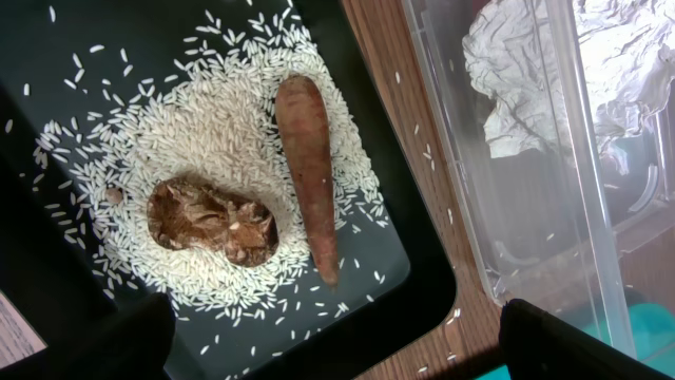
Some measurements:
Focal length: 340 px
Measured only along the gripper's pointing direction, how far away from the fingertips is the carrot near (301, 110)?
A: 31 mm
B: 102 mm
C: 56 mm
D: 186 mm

B

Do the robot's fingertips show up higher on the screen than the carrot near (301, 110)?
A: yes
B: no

B

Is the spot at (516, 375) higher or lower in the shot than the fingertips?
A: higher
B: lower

B

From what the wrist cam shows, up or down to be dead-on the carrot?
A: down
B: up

B

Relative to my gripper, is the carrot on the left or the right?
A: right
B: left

B

